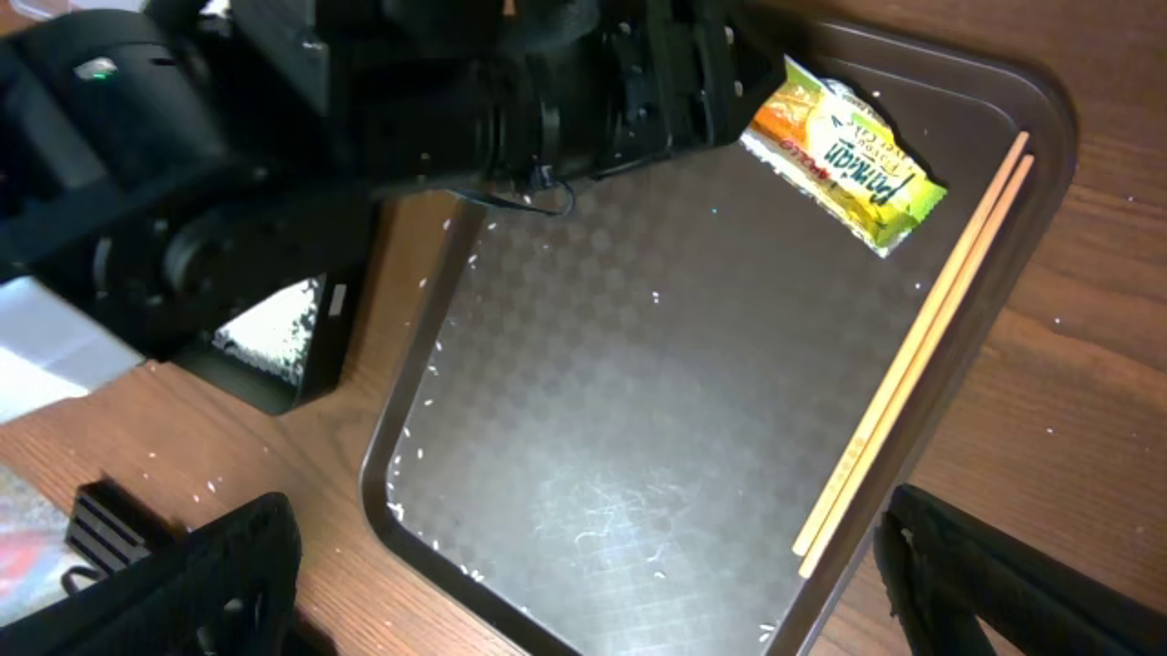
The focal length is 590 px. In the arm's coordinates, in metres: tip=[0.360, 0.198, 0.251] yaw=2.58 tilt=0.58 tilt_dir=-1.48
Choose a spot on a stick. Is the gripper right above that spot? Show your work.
Stick: at (894, 376)
Spot straight below the gripper: (747, 396)
Gap right in the picture ≈ 0.075 m
Gap up in the picture ≈ 0.014 m
Picture right, in the arm's axes = (cos(yaw), sin(yaw)) = (cos(2.58), sin(2.58)) = (-0.846, 0.533)
Picture up, in the arm's axes = (-sin(yaw), cos(yaw)) = (-0.533, -0.846)
Move = gap right * picture right + gap up * picture up = 0.075 * (-0.846, 0.533) + 0.014 * (-0.533, -0.846) = (-0.071, 0.028) m
Goal = tip + move = (0.360, 0.198) + (-0.071, 0.028) = (0.289, 0.226) m
Length of the move = sqrt((-0.071)^2 + 0.028^2) = 0.076 m
Lined up (within 0.02 m)? 0.076 >= 0.02, so no
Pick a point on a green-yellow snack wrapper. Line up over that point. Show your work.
Green-yellow snack wrapper: at (821, 135)
Spot straight below the gripper: (747, 396)
Gap right in the picture ≈ 0.039 m
Gap up in the picture ≈ 0.140 m
Picture right, in the arm's axes = (cos(yaw), sin(yaw)) = (cos(2.58), sin(2.58)) = (-0.846, 0.533)
Picture up, in the arm's axes = (-sin(yaw), cos(yaw)) = (-0.533, -0.846)
Move = gap right * picture right + gap up * picture up = 0.039 * (-0.846, 0.533) + 0.140 * (-0.533, -0.846) = (-0.108, -0.098) m
Goal = tip + move = (0.360, 0.198) + (-0.108, -0.098) = (0.252, 0.100) m
Length of the move = sqrt((-0.108)^2 + (-0.098)^2) = 0.146 m
Lined up before moving (within 0.02 m)? 0.146 >= 0.02, so no
